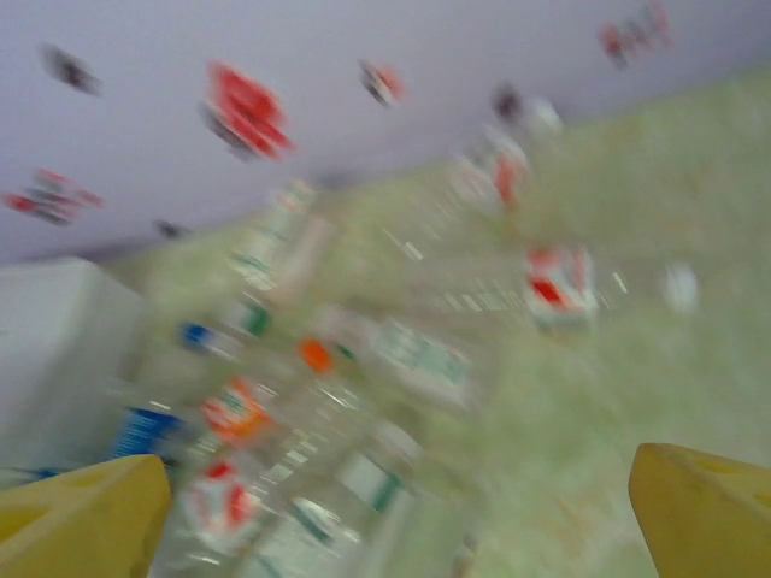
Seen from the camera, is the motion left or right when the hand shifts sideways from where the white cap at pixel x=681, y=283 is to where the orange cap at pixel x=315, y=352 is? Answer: left
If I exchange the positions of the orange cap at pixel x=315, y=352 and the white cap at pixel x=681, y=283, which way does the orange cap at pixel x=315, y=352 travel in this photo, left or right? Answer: right
